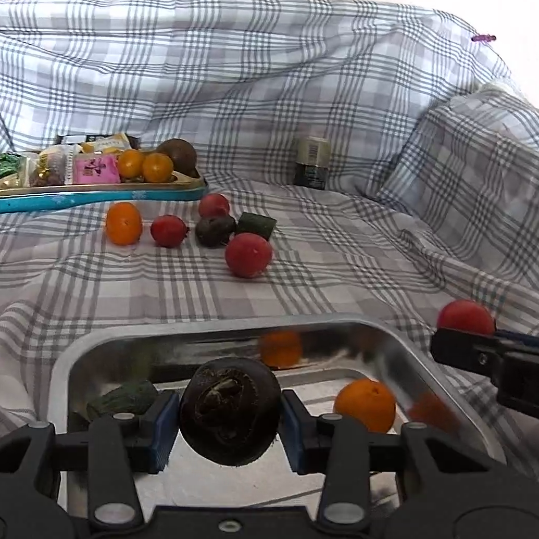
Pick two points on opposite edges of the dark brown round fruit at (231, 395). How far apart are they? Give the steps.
Real size ≈ 4.0 cm
Edge pixels: (223, 465), (236, 357)
Size in pixels = sqrt((236 - 223)^2 + (465 - 357)^2) = 109 px
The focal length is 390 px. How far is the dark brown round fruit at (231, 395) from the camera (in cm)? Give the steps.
Depth = focal length * real size / size in pixels = 390 * 4.0 / 109 = 14.3 cm
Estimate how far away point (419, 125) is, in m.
0.569
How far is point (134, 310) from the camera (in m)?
0.289
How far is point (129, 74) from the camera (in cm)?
49.5
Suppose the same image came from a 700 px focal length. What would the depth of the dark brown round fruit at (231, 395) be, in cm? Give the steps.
Depth = focal length * real size / size in pixels = 700 * 4.0 / 109 = 25.7 cm
